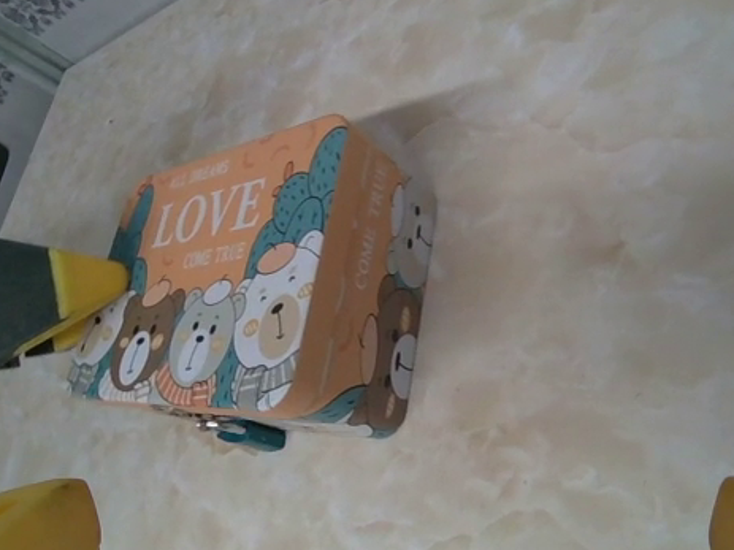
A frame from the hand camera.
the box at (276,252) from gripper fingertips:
0.17 metres
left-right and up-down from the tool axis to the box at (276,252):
left: 0.05 metres and down: 0.03 metres
